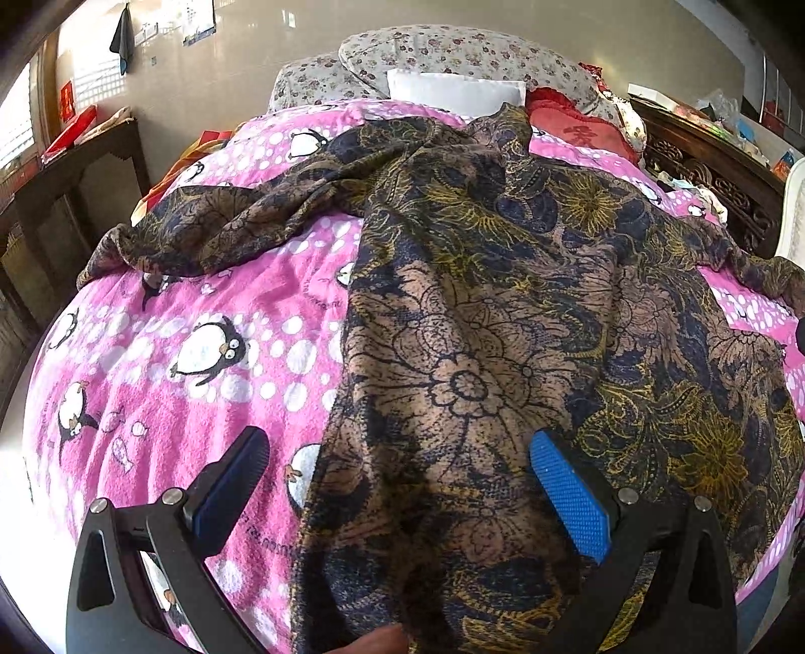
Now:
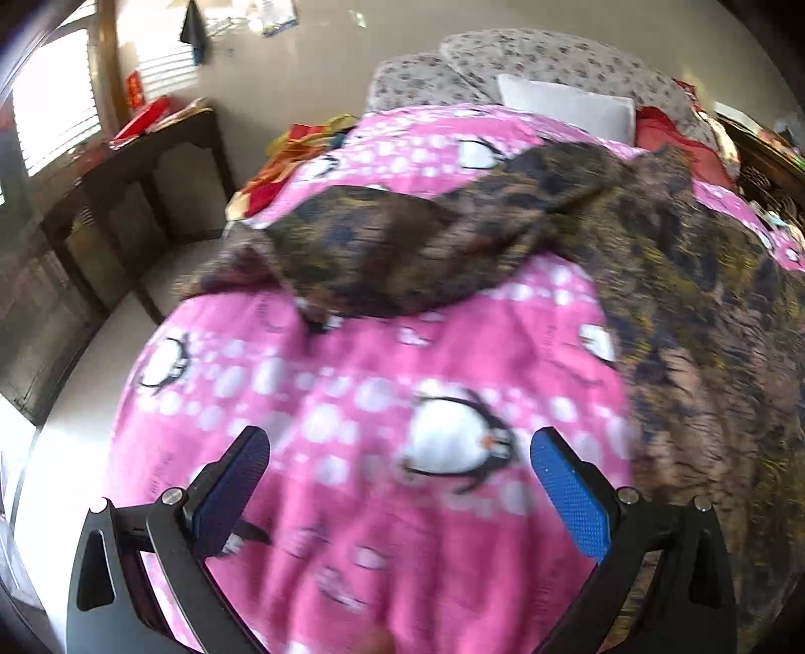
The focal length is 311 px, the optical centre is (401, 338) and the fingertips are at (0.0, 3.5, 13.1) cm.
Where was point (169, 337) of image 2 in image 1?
[68, 313]
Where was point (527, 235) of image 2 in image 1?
[307, 200]
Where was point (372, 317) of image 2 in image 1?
[187, 278]
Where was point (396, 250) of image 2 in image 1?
[205, 228]
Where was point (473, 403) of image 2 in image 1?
[222, 324]
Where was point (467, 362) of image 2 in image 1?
[233, 299]
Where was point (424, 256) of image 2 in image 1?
[223, 229]
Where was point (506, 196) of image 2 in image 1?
[302, 173]
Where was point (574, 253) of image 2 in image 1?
[360, 209]
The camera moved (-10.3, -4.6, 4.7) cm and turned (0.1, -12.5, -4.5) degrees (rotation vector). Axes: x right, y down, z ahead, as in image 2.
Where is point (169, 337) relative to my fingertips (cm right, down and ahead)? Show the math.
Match in image 1: (68, 313)
Lens distortion: too large to triangulate
Depth by eye ≈ 17.8 cm
Right of the camera ≈ -16.6 cm
Down from the camera ≈ -0.1 cm
Offset = (right, down, depth) - fingertips = (-16.6, -0.1, 17.8) - (0.0, 3.5, 13.1) = (-16.6, -3.6, 4.7) cm
Is that point where the fingertips would close? no
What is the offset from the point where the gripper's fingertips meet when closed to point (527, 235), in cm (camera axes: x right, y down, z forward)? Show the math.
Match in image 1: (307, 200)
Lens distortion: too large to triangulate
Depth by eye ≈ 19.3 cm
Right of the camera ≈ 8.7 cm
Down from the camera ≈ -7.1 cm
Offset = (right, down, depth) - fingertips = (8.7, -7.1, 19.3) - (0.0, 3.5, 13.1) = (8.7, -10.6, 6.2) cm
Is that point where the fingertips would close? no
